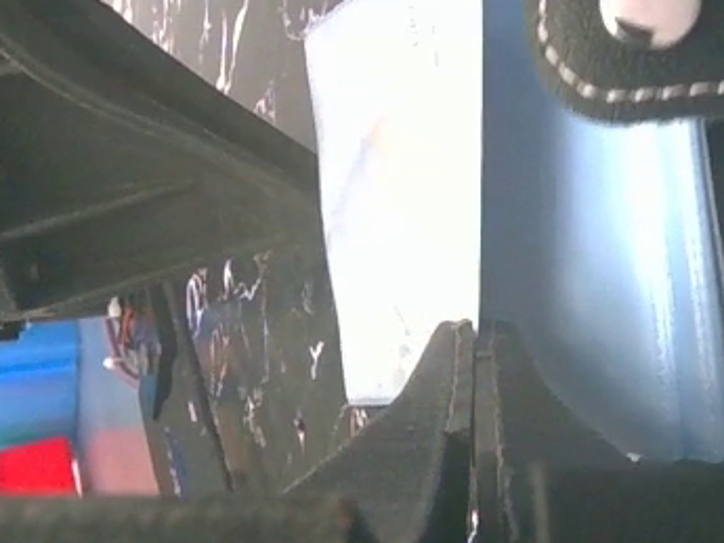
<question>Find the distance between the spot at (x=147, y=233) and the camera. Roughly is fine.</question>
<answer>9 in</answer>
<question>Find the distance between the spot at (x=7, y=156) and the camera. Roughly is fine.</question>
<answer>9 in</answer>
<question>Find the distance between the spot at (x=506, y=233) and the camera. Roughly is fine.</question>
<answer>6 in</answer>
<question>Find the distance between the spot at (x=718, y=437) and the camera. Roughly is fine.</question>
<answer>4 in</answer>
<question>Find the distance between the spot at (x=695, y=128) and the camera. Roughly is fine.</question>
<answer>4 in</answer>
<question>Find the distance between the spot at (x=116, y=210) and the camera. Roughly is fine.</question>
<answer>9 in</answer>
